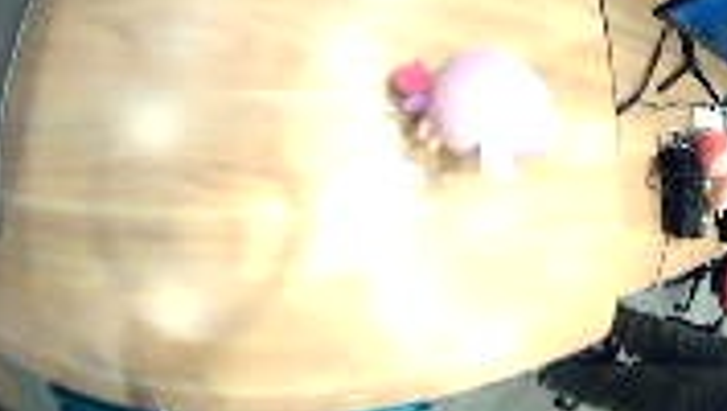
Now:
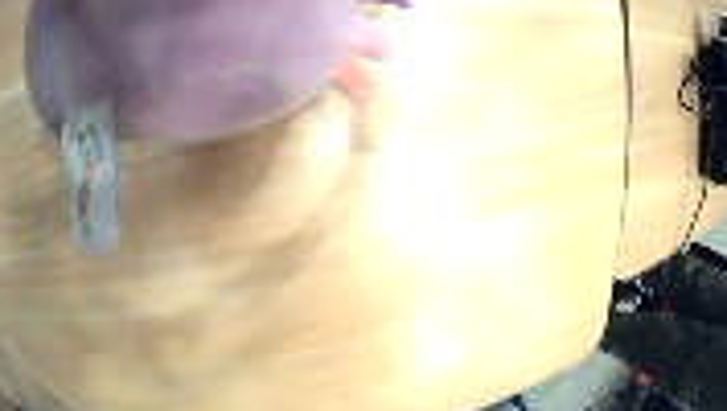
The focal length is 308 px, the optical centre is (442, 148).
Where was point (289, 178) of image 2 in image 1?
[492, 191]
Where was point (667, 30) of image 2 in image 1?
[638, 142]
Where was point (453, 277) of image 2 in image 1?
[547, 254]
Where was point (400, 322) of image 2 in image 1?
[522, 278]
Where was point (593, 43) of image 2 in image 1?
[604, 147]
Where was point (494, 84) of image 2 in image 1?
[566, 162]
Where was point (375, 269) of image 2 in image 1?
[517, 243]
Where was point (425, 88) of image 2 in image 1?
[543, 160]
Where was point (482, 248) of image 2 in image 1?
[559, 241]
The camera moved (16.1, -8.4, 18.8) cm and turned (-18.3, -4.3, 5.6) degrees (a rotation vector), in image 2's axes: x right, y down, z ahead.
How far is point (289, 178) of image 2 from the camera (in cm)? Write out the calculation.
In image 1: (492, 191)
Lens distortion: too large to triangulate
Estimated depth ≈ 14.9 cm
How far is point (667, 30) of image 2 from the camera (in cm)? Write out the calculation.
In image 1: (638, 142)
Lens distortion: too large to triangulate
Estimated depth ≈ 28.9 cm
